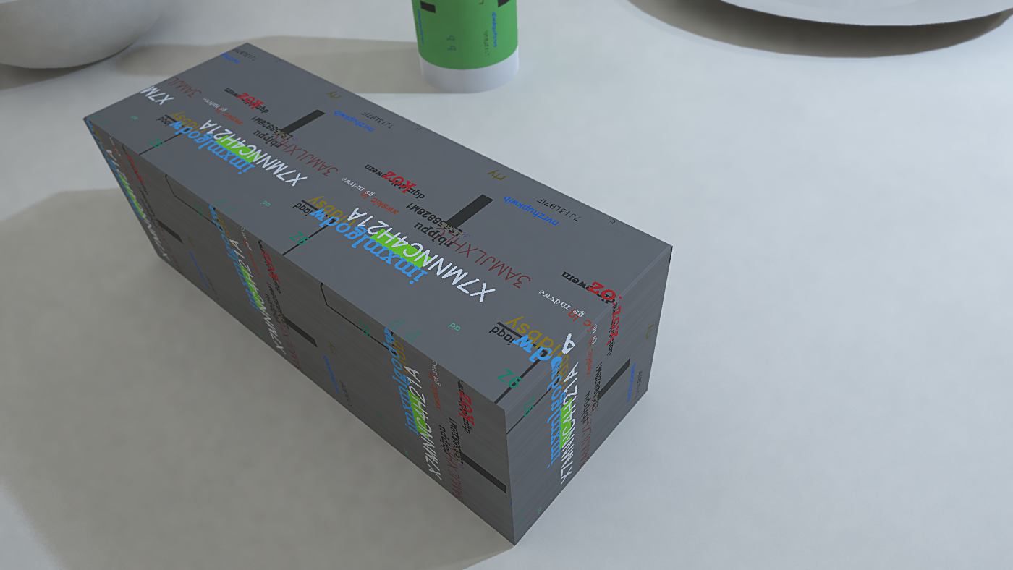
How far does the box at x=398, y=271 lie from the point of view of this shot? 19.5 cm
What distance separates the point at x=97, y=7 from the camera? 39.1 cm
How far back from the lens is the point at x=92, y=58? 42.9 cm
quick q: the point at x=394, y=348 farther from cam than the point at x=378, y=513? no
